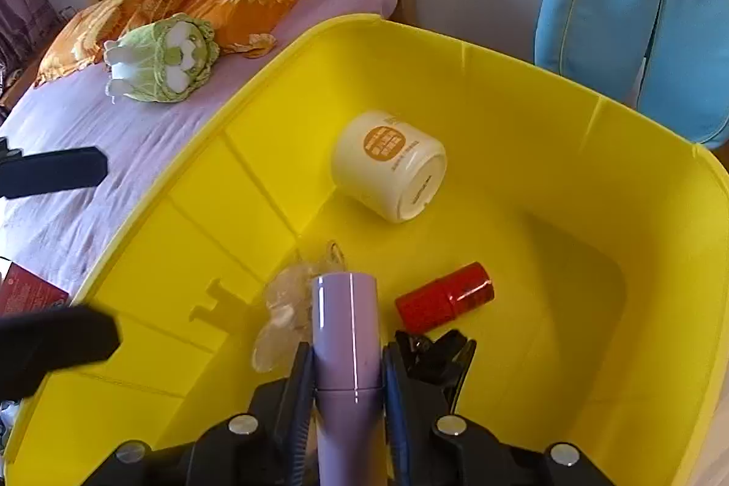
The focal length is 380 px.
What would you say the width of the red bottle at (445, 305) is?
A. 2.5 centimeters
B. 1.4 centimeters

A

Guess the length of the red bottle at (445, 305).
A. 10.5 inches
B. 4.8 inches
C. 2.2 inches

C

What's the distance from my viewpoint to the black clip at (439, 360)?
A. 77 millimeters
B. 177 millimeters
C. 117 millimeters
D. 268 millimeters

B

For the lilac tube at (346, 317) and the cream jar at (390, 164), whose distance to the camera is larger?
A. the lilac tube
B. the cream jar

B

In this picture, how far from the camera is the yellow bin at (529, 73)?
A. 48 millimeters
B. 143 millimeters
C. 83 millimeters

B

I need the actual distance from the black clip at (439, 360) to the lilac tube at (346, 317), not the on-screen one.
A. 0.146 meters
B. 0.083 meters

B

